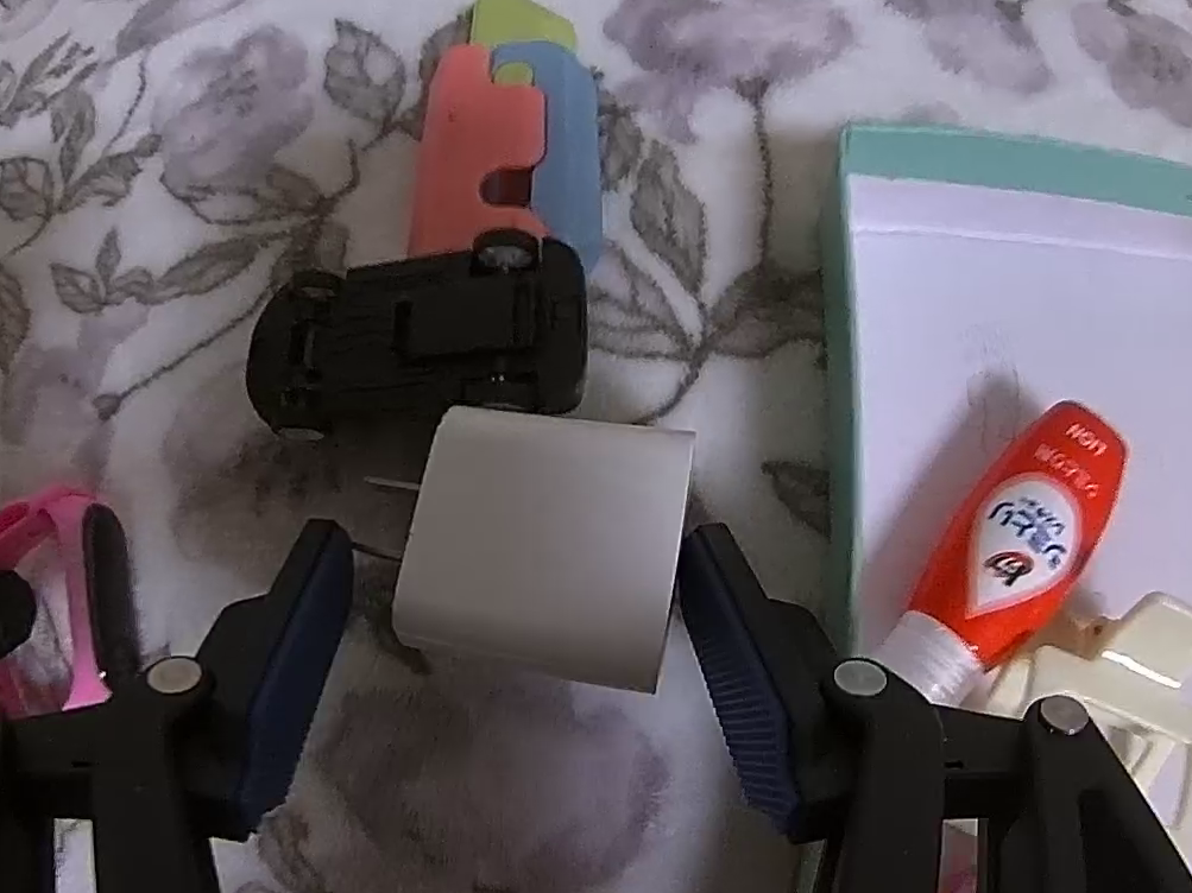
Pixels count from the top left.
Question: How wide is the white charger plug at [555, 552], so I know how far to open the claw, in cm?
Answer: Something like 4.1 cm.

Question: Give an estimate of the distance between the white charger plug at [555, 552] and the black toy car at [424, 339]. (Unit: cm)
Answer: Roughly 5.0 cm in a straight line.

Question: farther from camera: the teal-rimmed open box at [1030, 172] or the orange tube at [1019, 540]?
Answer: My answer is the teal-rimmed open box.

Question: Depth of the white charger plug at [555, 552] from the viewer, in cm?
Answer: The camera is 10.5 cm from the white charger plug at [555, 552].

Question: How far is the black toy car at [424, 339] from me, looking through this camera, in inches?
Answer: Maybe 5.4 in.

